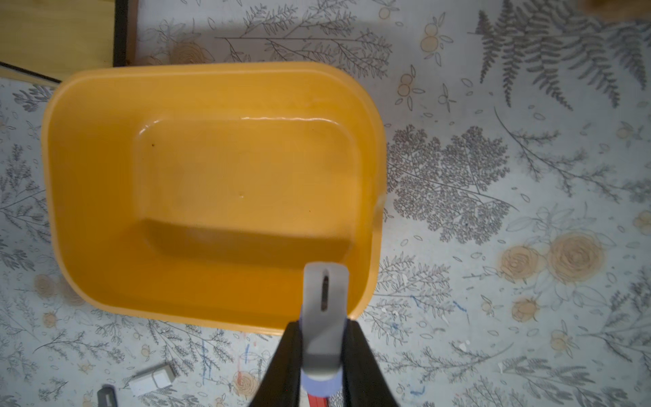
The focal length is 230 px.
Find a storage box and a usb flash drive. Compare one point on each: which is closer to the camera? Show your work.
Storage box: at (89, 183), depth ≈ 18.3 cm
Usb flash drive: at (324, 299), depth ≈ 8.6 cm
Depths: 8.6 < 18.3
Closer to the camera: usb flash drive
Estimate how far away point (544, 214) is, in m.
0.184
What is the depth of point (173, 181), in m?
0.225
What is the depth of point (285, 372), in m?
0.066
